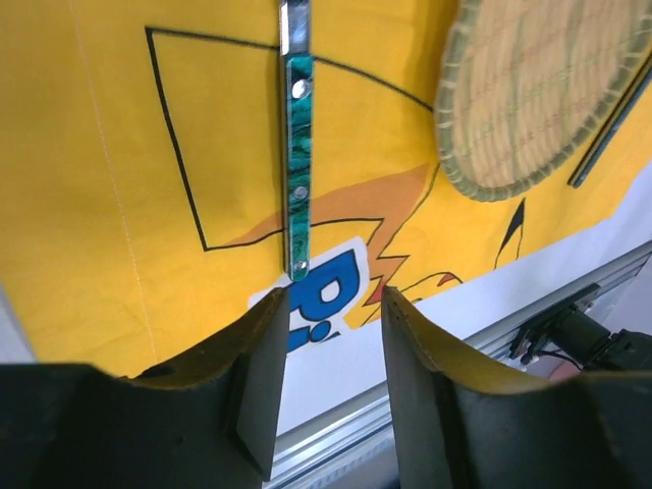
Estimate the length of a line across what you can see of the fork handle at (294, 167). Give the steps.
Physical size ~ 1.2 cm
Opposite edges: (284, 167), (310, 167)
Apparent size = 310 - 284 = 26 px
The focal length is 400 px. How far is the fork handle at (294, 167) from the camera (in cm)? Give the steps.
Depth = focal length * physical size / apparent size = 400 * 1.2 / 26 = 18.5 cm
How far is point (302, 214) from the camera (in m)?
0.188
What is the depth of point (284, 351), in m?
0.132
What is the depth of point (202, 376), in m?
0.068
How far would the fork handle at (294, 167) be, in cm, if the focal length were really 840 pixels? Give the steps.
Depth = focal length * physical size / apparent size = 840 * 1.2 / 26 = 38.8 cm
